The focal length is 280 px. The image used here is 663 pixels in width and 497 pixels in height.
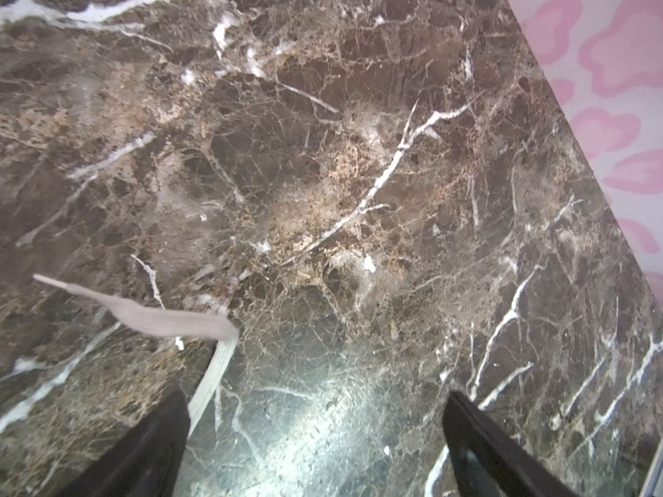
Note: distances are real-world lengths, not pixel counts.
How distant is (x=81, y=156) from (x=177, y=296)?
8.5 centimetres

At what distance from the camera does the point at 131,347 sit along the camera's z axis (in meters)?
0.139

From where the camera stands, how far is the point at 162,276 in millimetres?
148

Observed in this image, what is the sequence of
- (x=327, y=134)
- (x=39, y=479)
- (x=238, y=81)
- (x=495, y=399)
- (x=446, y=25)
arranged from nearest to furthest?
(x=39, y=479)
(x=238, y=81)
(x=327, y=134)
(x=495, y=399)
(x=446, y=25)

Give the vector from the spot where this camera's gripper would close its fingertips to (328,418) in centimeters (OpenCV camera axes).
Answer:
(0.5, 5.1, 8.5)

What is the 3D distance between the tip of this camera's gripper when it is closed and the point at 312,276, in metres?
0.096

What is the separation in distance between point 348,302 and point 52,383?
16.3cm

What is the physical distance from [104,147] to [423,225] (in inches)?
8.45

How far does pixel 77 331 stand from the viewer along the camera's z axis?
0.130 m

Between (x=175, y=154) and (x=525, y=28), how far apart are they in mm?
428

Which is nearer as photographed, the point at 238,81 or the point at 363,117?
the point at 238,81

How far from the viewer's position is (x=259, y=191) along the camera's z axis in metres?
0.174

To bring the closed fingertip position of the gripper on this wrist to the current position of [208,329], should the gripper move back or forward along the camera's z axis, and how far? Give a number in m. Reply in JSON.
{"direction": "forward", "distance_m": 0.061}

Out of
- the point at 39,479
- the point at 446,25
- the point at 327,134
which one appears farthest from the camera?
the point at 446,25

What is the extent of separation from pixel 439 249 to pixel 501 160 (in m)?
0.114

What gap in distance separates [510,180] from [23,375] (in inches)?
14.40

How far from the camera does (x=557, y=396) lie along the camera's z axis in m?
0.271

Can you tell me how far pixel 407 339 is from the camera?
0.209 metres

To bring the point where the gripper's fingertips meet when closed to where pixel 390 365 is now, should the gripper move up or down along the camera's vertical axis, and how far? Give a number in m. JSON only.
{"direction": "down", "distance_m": 0.027}

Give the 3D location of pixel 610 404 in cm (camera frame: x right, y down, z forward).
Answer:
(28.0, 14.7, 30.2)

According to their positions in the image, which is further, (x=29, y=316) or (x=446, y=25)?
(x=446, y=25)

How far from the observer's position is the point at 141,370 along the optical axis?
0.140m

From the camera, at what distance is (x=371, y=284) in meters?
0.201

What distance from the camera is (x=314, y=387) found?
177mm

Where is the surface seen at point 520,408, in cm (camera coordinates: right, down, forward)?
(16.0, 12.8, 25.0)

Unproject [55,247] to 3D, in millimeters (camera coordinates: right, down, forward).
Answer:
(-138, -1, 130)

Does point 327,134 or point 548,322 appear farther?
point 548,322
